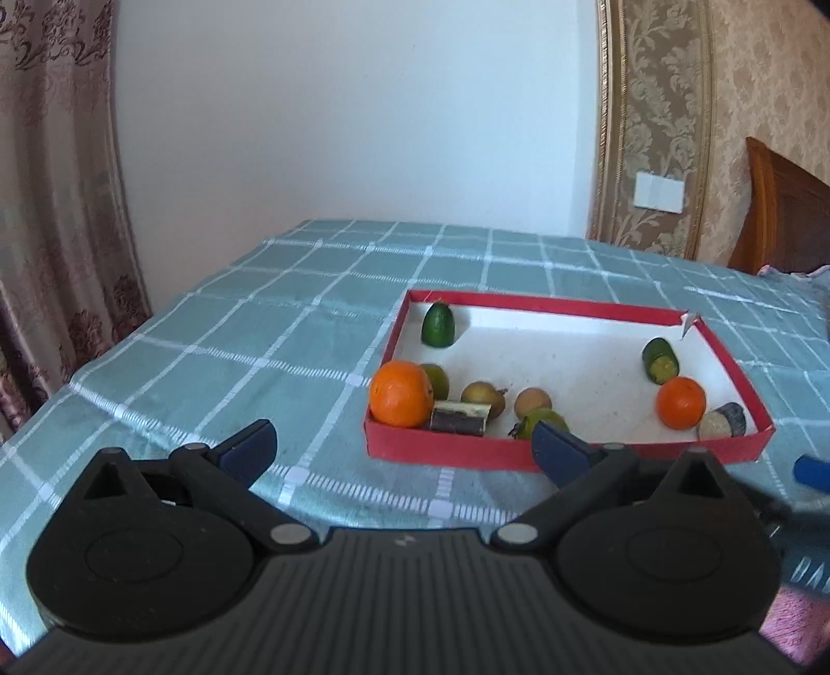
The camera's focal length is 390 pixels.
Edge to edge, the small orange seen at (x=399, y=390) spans 1.5 inches.
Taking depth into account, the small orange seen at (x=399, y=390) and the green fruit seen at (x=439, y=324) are 5.2 inches apart.
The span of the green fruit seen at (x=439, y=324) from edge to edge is 1.1 inches.
